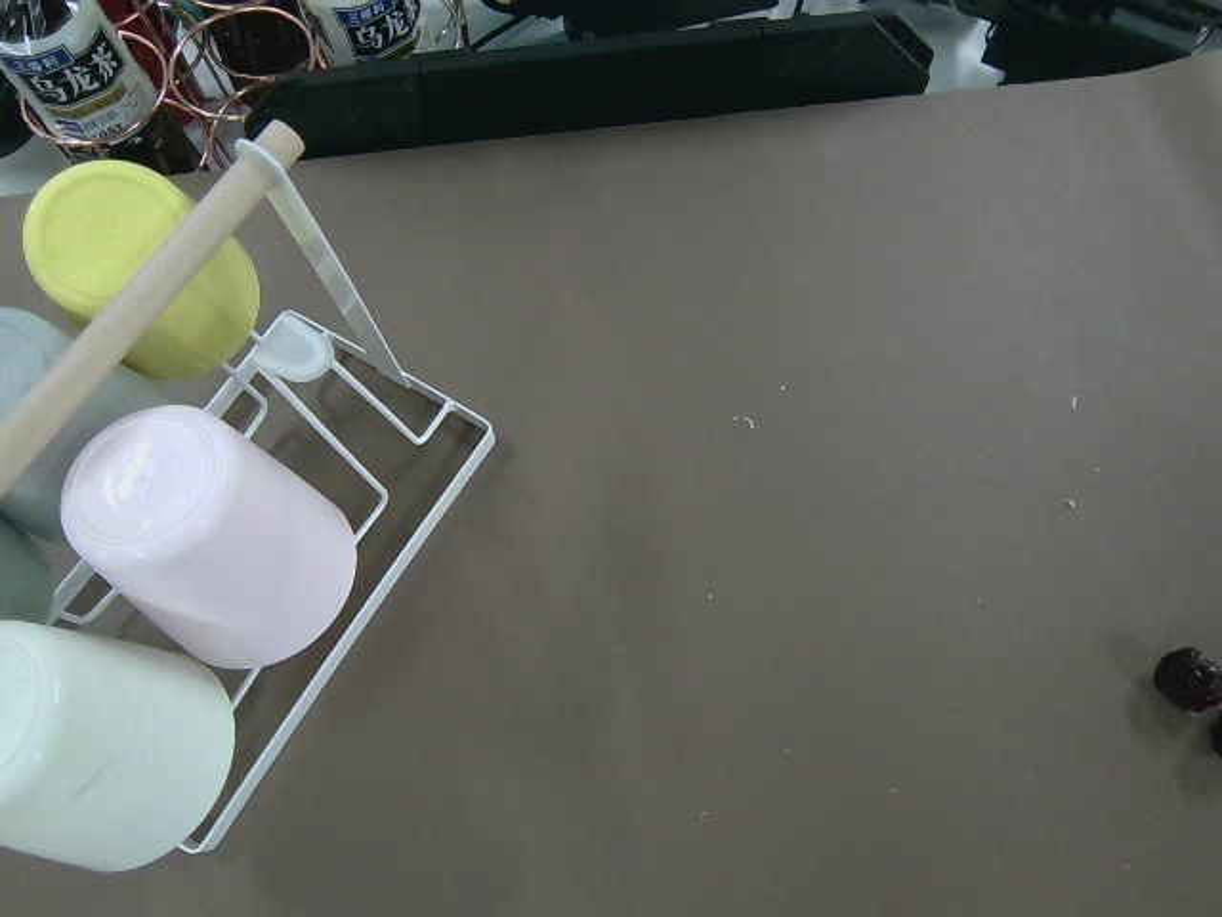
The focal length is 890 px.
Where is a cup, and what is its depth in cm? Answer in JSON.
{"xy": [214, 539], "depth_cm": 27.0}
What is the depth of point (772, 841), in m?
0.38
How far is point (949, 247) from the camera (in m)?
0.48
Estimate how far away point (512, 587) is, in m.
0.42
